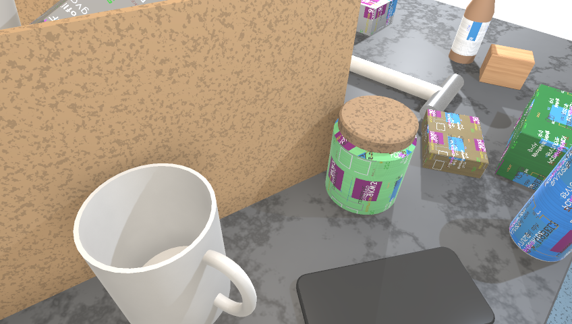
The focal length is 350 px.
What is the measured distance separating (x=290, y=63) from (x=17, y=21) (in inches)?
9.92

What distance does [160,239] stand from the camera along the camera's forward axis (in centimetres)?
32.3

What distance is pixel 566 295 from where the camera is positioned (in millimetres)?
1214

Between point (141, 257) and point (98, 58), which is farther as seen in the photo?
point (141, 257)

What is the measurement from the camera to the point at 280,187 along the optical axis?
1.289ft

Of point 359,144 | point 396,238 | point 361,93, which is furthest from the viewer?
point 361,93

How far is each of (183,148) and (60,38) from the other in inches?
4.53

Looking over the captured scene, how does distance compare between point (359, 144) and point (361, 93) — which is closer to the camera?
point (359, 144)

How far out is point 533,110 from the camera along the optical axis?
412mm

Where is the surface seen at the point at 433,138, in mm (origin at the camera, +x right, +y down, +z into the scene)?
(182, -29, 432)

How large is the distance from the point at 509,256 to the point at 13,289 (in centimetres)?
44.2

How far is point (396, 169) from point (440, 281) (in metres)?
0.108

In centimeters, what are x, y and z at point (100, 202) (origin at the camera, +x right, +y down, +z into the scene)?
(-13.2, 2.9, 25.0)

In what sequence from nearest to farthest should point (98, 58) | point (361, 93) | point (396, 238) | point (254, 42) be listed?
point (98, 58) < point (254, 42) < point (396, 238) < point (361, 93)

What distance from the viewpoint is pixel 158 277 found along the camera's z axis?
0.691 ft

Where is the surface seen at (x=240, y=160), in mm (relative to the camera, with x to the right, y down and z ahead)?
(-43, -2, 329)

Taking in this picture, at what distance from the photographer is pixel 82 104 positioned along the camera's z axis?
21.9cm

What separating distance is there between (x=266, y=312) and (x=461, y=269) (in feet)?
0.604

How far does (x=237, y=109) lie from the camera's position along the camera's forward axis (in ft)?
0.952

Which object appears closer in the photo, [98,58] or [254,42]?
[98,58]

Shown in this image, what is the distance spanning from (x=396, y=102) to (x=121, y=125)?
0.250 m

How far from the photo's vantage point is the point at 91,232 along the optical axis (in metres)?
0.242

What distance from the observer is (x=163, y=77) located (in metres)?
0.237
